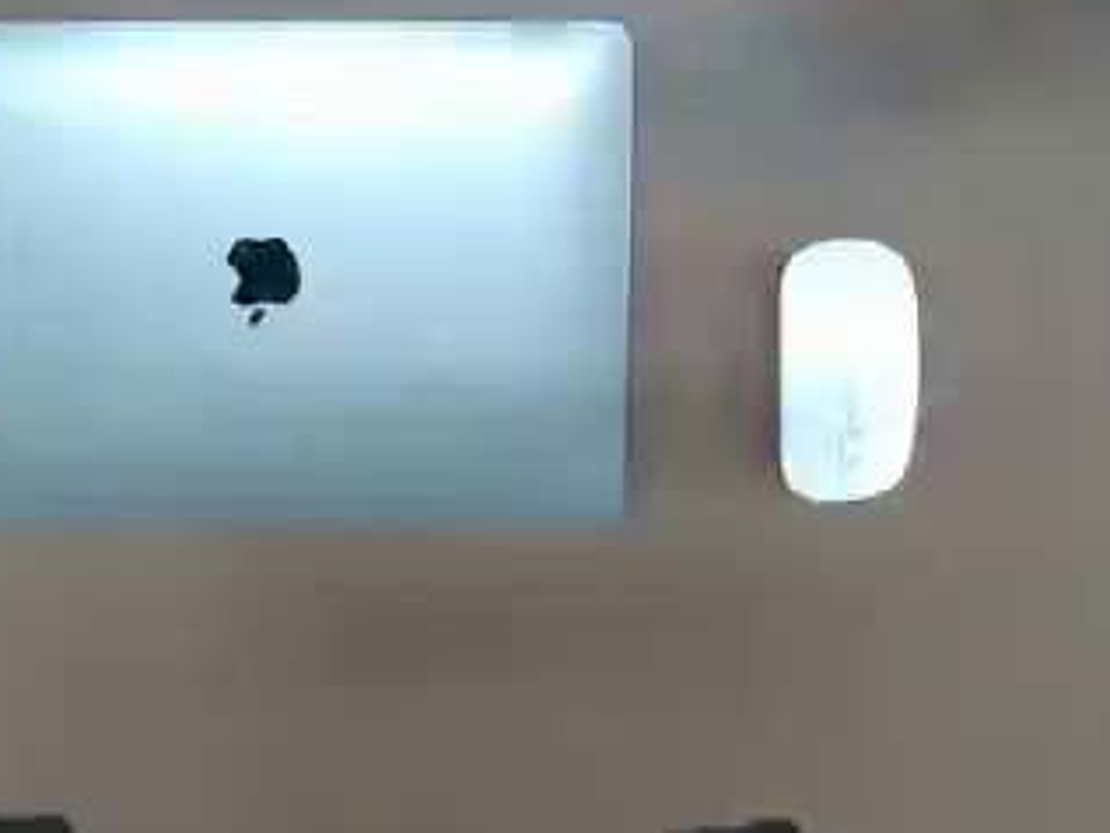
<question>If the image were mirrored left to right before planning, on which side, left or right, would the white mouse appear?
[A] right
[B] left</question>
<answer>[B] left</answer>
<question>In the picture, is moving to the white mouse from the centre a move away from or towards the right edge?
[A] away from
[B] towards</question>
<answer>[B] towards</answer>
